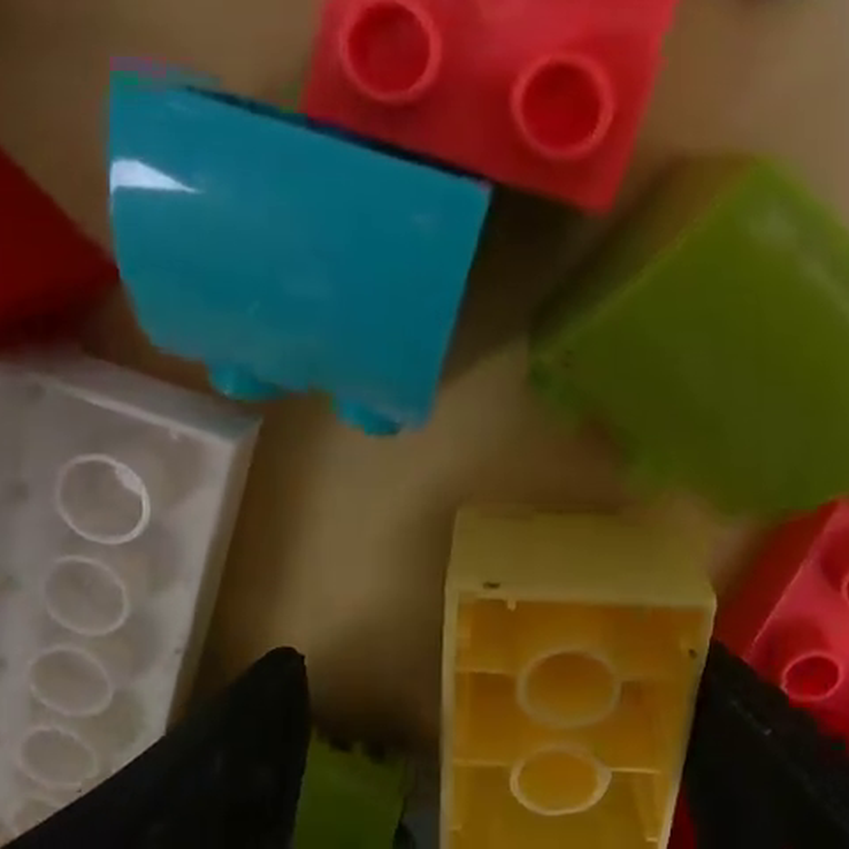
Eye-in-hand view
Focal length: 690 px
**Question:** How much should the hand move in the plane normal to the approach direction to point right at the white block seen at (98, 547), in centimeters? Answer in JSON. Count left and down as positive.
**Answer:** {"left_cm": 5.5, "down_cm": -1.7}

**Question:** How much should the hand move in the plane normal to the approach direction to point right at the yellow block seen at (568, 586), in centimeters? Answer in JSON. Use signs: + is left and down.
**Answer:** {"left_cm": -0.9, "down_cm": -2.0}

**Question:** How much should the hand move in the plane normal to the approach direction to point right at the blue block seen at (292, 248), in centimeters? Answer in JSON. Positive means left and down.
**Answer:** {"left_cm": 1.8, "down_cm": -6.0}

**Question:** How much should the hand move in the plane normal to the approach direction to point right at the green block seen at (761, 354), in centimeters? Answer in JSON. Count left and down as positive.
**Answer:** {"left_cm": -2.5, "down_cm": -5.1}

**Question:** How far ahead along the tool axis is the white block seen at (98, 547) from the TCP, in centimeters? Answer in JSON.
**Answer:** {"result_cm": 0.8}

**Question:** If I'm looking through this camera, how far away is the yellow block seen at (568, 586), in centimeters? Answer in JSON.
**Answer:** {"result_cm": 8.3}

